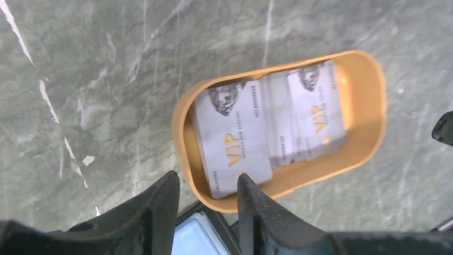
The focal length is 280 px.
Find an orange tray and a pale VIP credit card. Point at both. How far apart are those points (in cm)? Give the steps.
Orange tray: pixel (360, 78), depth ~ 25.6 cm
Pale VIP credit card: pixel (228, 106), depth ~ 21.1 cm
Offset in the image plane ~ 12.9 cm
Depth offset = 25.6 - 21.1 = 4.5 cm
Straight-line distance = sqrt(offset in the image plane**2 + depth offset**2) = sqrt(12.9**2 + 4.5**2) = 13.7 cm
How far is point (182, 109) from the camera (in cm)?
18.7
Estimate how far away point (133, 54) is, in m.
0.21
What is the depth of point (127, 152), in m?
0.22
